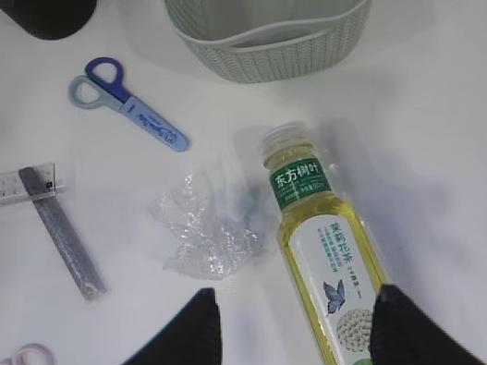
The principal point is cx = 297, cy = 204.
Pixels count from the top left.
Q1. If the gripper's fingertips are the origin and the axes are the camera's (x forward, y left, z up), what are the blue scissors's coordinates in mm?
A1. [275, 144, 113]

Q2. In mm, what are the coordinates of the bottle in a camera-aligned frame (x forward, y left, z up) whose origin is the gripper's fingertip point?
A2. [176, -18, -22]

